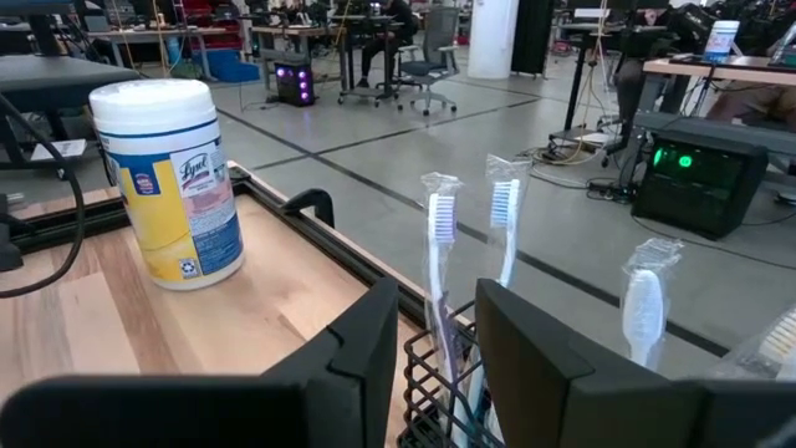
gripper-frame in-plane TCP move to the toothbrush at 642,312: Right 9.8 cm, down 4.3 cm
